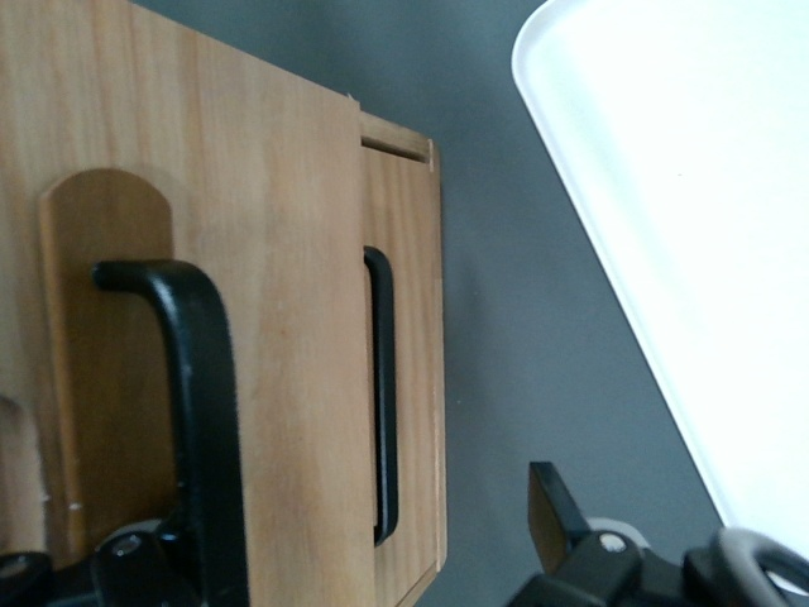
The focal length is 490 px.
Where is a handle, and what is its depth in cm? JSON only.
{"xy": [383, 323], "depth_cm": 25.8}
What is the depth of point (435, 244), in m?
0.372
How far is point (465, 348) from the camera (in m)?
0.380
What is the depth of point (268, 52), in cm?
45.0
